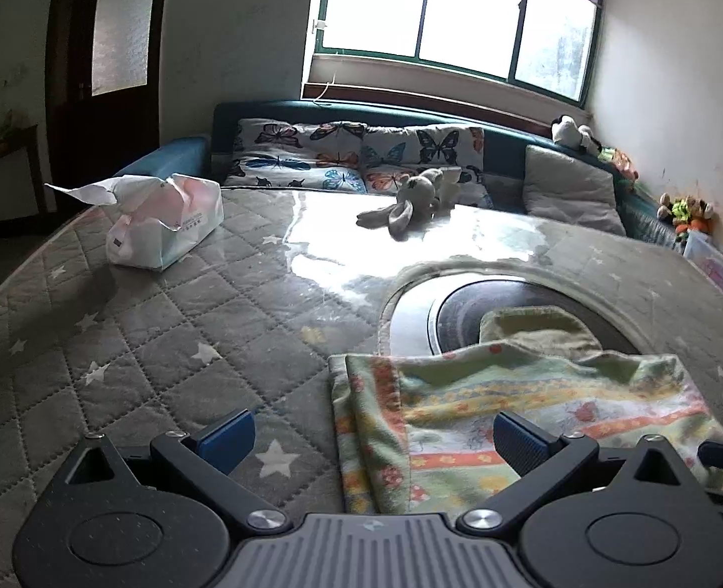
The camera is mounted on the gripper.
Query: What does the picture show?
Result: A gripper faces a quilted, star-patterned table cover with a folded patterned cloth, a tissue pack and a soft toy on it, with a sofa and window behind.
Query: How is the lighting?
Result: Bright daylight from the window leaves a strong glare on the table while other parts of the room are dim.
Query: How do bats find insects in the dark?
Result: Many bats use echolocation, making calls and listening for the echoes.
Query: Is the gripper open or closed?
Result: It is open
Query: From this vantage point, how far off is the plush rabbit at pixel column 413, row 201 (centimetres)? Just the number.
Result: 49.4
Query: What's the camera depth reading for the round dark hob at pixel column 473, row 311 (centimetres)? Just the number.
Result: 32.6
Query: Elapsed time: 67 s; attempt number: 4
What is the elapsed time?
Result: 67 seconds
